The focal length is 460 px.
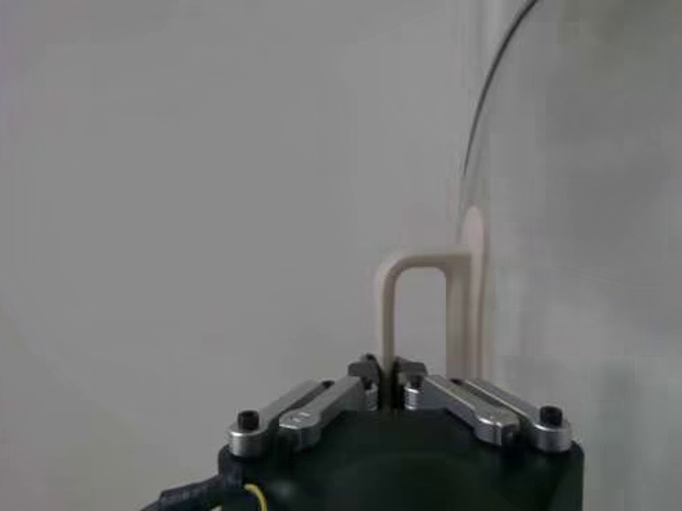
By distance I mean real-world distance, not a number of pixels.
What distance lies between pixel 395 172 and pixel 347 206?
70 millimetres

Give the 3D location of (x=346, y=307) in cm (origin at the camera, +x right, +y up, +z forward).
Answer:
(0.7, -6.5, 57.3)

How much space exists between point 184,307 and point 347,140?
0.29m

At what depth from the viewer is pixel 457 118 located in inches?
21.10

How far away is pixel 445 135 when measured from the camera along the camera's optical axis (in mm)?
539

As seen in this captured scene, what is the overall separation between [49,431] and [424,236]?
55.3cm

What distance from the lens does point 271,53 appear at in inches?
21.24

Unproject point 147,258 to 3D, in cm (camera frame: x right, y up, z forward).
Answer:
(-24.0, -0.4, 57.7)

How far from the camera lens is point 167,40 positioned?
1.781 feet

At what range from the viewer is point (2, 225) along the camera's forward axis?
582mm

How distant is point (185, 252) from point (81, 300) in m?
0.15

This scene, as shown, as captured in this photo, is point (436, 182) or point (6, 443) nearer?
point (436, 182)

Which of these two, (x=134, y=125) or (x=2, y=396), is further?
(x=2, y=396)

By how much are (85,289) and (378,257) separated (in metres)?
0.37

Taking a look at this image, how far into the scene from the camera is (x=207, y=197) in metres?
0.56

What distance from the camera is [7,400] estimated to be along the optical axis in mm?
610

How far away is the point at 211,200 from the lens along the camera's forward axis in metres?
0.56

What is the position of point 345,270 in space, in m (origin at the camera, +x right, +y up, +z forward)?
(0.006, -0.018, 0.567)

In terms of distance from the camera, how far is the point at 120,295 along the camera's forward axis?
58.5 centimetres

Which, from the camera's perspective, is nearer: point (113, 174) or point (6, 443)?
point (113, 174)

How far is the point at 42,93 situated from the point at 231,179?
0.802 ft
